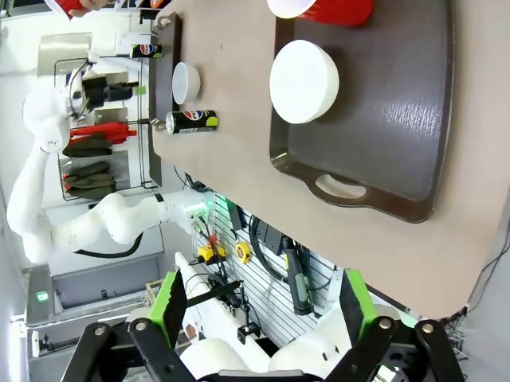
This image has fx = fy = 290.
**Question:** Which is at a greater distance from the camera, the red cup near (343, 12) or the black drink can near (197, 121)?
**Answer:** the black drink can

**Question:** Figure out the length of the black drink can near (197, 121). No need to be exact.
**Answer:** 12 centimeters

**Question:** distance camera the bowl near (186, 77)
No need to be exact.
**Answer:** 66 centimeters

**Question:** How far does the tray near (379, 141) lie from the point of view of this shot? No need to be exact.
**Answer:** 33 centimeters

**Question:** If you stretched a string from the tray near (379, 141) straight to the red cup near (343, 12), how long would it be? No need to be exact.
**Answer:** 16 centimeters

**Question:** The black drink can near (197, 121) from the bowl near (186, 77), distance? No need to be exact.
**Answer:** 14 centimeters

